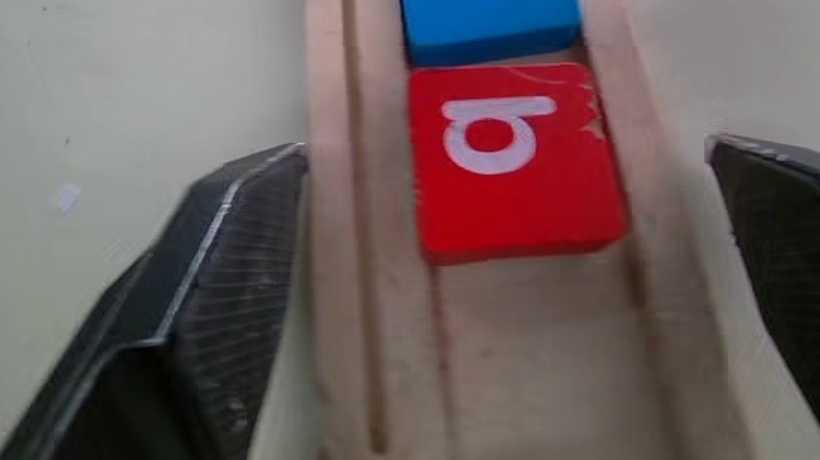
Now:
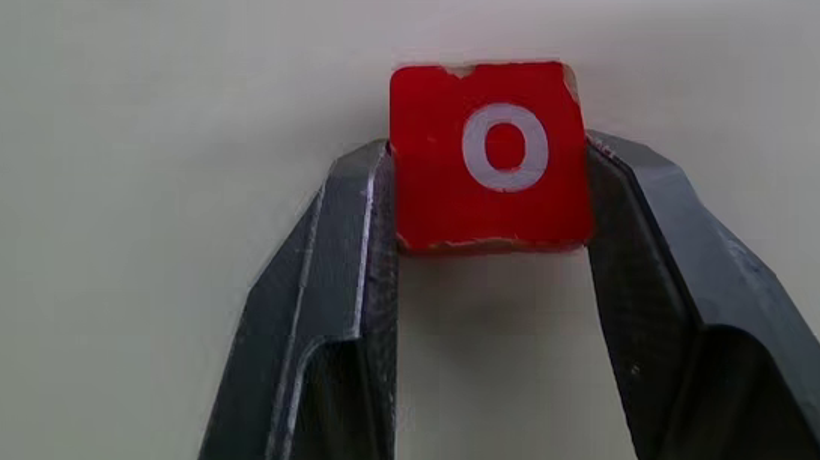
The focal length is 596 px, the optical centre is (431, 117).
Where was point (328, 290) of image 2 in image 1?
on the gripper
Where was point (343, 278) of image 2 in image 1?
on the gripper
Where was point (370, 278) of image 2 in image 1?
on the gripper
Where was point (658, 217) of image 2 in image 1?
on the gripper
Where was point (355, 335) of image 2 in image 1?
on the gripper
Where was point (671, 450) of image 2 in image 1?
on the gripper
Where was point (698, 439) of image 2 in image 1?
on the gripper
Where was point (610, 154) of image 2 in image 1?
on the gripper
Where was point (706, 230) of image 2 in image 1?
on the gripper
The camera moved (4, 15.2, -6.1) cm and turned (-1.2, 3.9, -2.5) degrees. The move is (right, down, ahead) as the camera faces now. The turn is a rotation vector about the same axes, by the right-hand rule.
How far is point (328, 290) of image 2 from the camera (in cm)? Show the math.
In image 1: it moves with the camera, so can't triangulate
Depth ≈ 6.4 cm
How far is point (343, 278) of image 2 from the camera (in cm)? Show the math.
In image 1: it moves with the camera, so can't triangulate
Depth ≈ 6.5 cm
